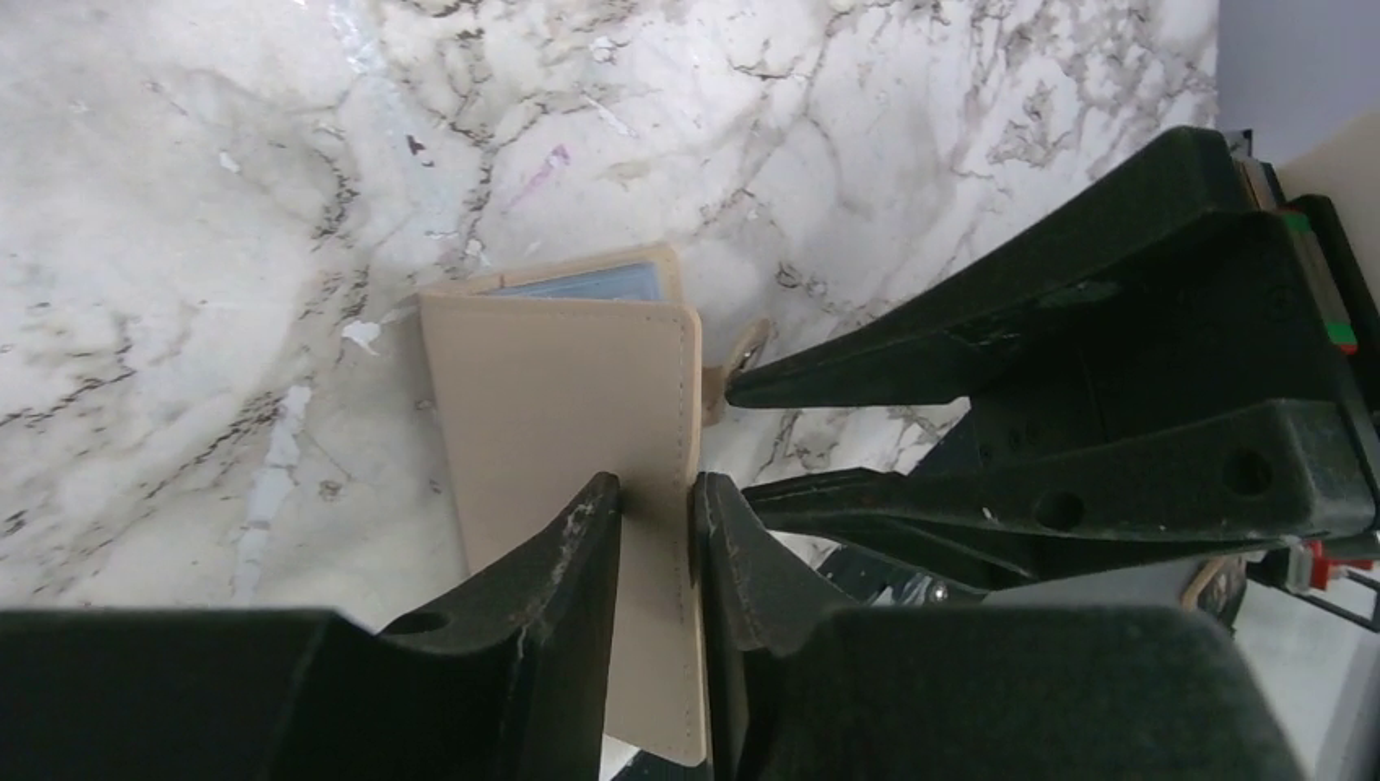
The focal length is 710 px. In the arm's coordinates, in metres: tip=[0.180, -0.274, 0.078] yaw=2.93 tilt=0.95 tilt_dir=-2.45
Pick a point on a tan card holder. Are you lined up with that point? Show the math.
Tan card holder: at (562, 375)
Spot straight below the gripper: (662, 488)
Offset right in the picture ≈ -0.013 m
Offset up in the picture ≈ 0.024 m
Picture right, in the arm's axes = (cos(yaw), sin(yaw)) = (cos(2.93), sin(2.93)) = (-0.978, 0.210)
Picture up, in the arm's axes = (-sin(yaw), cos(yaw)) = (-0.210, -0.978)
Move = offset right × picture right + offset up × picture up = -0.013 × (-0.978, 0.210) + 0.024 × (-0.210, -0.978) = (0.008, -0.026) m
Target = tip + move = (0.180, -0.274) + (0.008, -0.026) = (0.188, -0.300) m
Length of the move = √(0.008² + (-0.026)²) = 0.027 m
Lined up (within 0.02 m)? 0.027 ≥ 0.02, so no
